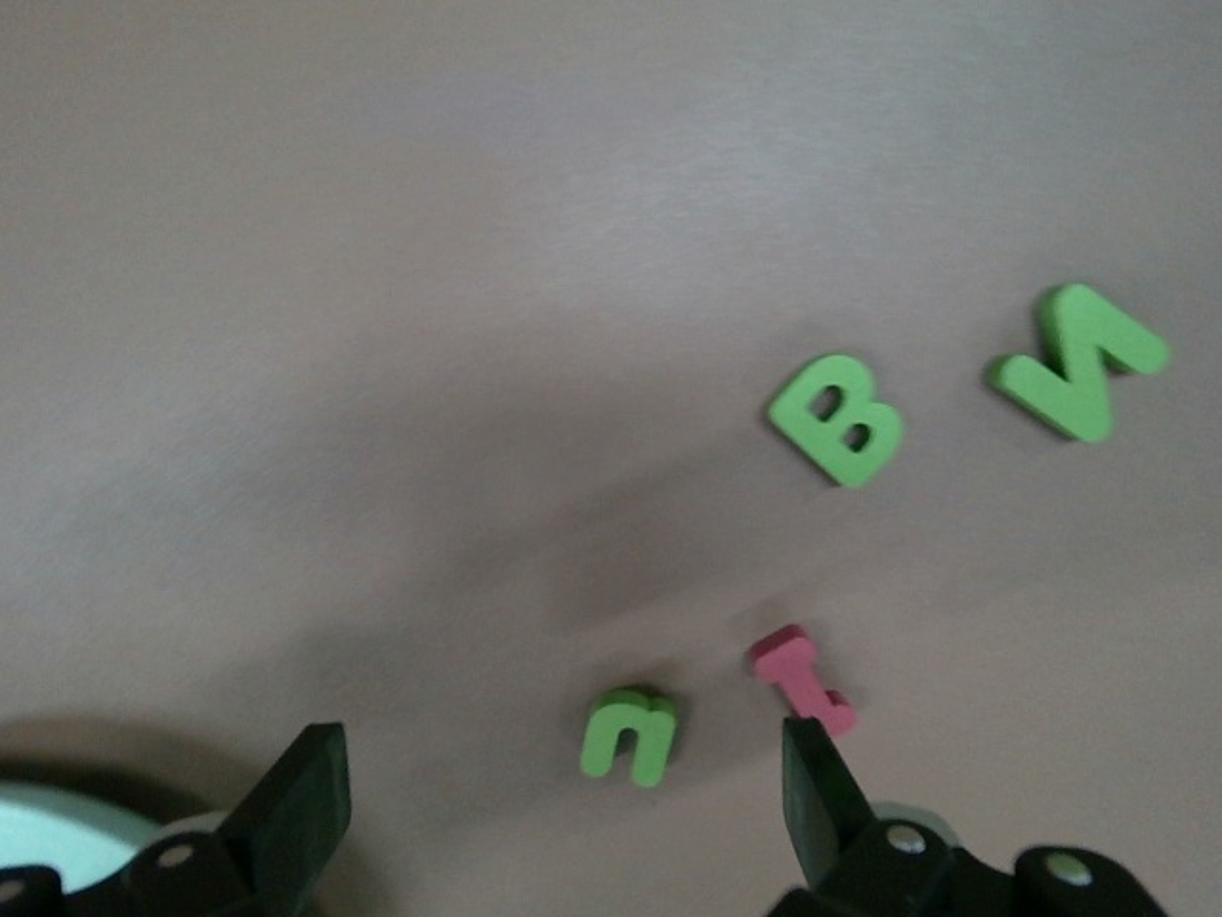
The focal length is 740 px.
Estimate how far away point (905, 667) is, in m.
0.206
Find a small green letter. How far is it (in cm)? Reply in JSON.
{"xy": [850, 463], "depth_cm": 18.7}
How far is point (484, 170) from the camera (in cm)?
18.0
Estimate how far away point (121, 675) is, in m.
0.211
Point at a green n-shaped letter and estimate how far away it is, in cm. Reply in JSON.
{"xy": [1089, 333], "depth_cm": 17.9}
